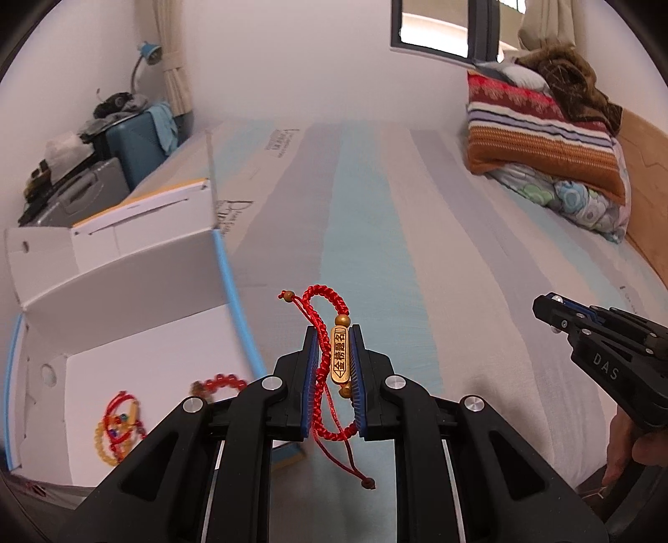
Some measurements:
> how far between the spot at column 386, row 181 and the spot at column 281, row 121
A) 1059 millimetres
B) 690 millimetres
B)
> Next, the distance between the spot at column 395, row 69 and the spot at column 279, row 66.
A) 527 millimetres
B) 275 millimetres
A)
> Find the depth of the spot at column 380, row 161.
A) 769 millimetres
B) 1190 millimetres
A)
